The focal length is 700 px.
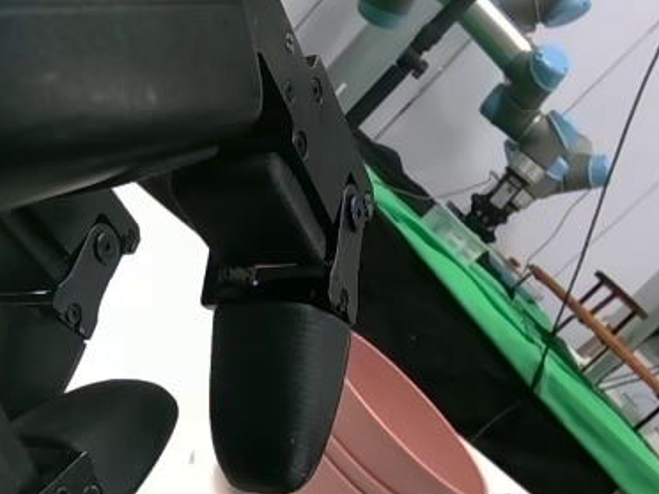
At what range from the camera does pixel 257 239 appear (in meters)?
0.131

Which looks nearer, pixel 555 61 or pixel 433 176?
pixel 555 61

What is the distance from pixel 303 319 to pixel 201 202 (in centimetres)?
2.9

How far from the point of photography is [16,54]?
6.2cm

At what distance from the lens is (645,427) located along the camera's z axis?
54.09 inches

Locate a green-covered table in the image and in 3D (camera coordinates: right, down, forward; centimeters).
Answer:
(550, 360), at (35.3, 18.4, 114.6)

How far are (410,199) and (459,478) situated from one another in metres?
0.909

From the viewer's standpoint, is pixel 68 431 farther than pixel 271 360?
No

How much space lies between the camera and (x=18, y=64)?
6.2cm

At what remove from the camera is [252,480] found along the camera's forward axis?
12.9cm

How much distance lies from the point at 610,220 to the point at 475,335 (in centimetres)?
143.9

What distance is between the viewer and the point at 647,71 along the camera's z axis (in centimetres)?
196.0

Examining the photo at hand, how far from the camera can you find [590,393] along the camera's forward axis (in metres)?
1.224

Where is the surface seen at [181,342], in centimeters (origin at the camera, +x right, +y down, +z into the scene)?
(-9.4, 6.0, 43.5)

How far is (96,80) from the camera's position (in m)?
0.070

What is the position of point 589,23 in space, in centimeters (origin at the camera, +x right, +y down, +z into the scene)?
(73.6, -63.4, 212.1)

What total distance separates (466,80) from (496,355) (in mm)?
1178

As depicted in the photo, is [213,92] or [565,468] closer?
[213,92]
